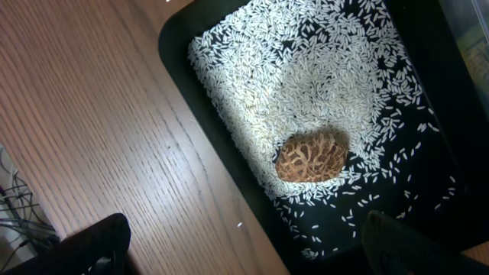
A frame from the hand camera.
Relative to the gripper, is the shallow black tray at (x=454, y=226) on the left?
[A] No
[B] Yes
A
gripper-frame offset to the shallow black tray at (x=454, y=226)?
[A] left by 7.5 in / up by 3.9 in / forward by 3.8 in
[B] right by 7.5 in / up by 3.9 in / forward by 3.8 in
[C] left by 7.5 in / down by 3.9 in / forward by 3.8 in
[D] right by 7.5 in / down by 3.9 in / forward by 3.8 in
D
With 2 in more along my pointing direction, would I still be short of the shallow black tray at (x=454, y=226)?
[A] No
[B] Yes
B
